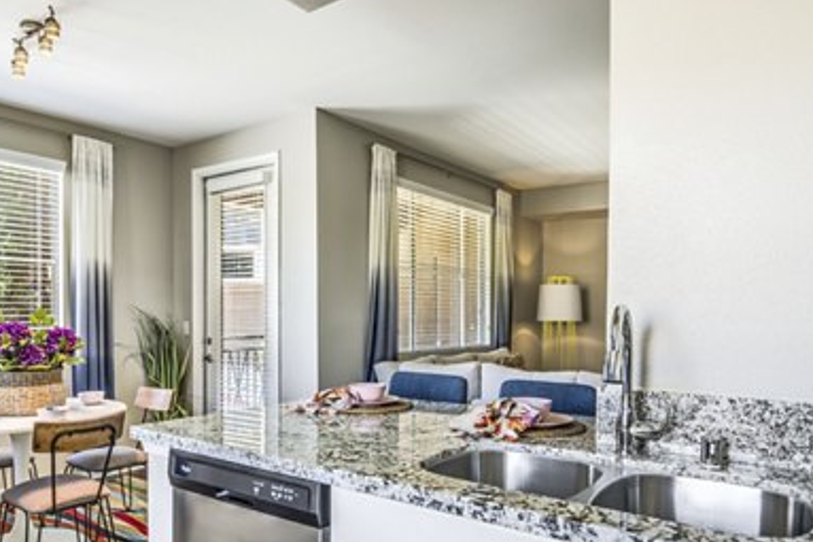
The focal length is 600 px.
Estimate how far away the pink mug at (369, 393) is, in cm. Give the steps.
Edge pixels: (348, 391), (386, 390)
Physical size ≈ 13.4 cm
Size in pixels = √((386 − 348)² + (391 − 390)²) = 38 px
Depth = focal length × physical size ÷ size in pixels = 600 × 13.4 ÷ 38 = 211.6 cm
